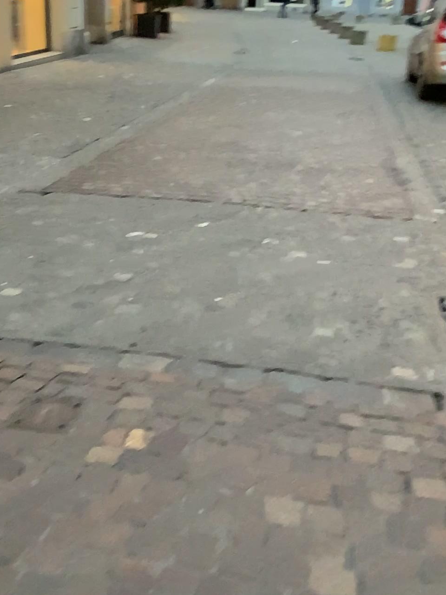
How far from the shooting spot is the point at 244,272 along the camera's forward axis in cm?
376

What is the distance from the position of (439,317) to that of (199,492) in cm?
175

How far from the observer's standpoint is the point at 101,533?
1883 mm

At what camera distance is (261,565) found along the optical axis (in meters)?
1.81

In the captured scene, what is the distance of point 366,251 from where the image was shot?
164 inches

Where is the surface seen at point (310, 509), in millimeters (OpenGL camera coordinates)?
(241, -583, -2022)

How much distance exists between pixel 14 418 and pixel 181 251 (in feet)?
6.03

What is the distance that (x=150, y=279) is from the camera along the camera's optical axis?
3.62 meters

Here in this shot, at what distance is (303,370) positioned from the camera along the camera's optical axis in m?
2.79

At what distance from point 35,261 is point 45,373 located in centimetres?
130

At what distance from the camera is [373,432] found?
2416 mm

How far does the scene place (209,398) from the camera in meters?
2.55

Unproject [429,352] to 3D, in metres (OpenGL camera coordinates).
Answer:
(0.85, -0.23, -3.02)

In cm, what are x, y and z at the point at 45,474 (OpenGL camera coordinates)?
(-51, -51, -210)

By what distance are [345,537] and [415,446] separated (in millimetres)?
546

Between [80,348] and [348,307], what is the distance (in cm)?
127

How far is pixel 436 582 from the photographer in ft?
5.89
